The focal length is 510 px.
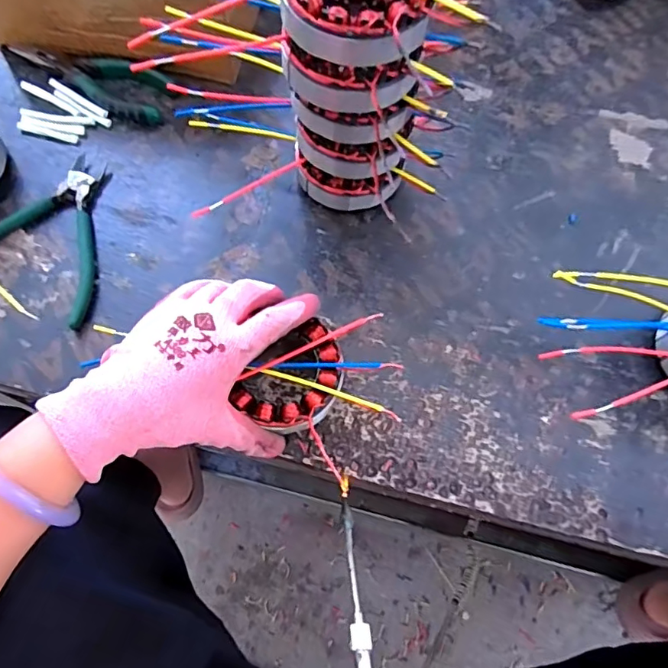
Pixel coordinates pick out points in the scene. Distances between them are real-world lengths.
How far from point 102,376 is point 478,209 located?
1.058 ft

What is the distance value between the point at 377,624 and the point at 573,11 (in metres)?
0.821

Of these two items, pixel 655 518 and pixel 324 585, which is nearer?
pixel 655 518

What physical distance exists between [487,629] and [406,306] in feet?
2.145

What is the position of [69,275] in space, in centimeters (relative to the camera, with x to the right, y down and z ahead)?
(-21.2, -4.5, 39.6)

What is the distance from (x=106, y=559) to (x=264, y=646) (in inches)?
22.34

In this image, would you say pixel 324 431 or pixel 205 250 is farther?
pixel 205 250

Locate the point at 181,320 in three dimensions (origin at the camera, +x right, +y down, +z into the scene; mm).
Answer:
(-92, -7, 301)

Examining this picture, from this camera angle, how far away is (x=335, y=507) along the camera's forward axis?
85.2 cm

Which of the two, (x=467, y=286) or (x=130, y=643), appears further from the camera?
(x=467, y=286)

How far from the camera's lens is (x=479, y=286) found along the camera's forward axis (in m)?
0.415

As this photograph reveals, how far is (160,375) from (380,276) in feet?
0.659

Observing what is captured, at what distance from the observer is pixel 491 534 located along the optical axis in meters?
0.717

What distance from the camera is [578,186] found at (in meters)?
0.455

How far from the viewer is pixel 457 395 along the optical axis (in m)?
0.378

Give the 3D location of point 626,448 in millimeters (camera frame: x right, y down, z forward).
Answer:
(198, 81, 367)

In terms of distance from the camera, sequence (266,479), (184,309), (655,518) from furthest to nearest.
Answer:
1. (266,479)
2. (655,518)
3. (184,309)

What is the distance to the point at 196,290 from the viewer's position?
0.329m

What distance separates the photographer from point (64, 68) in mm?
457

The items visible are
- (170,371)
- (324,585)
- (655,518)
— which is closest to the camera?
(170,371)

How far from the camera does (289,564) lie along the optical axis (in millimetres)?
822

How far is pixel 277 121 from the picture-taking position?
0.473m

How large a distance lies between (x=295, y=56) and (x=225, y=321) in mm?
163
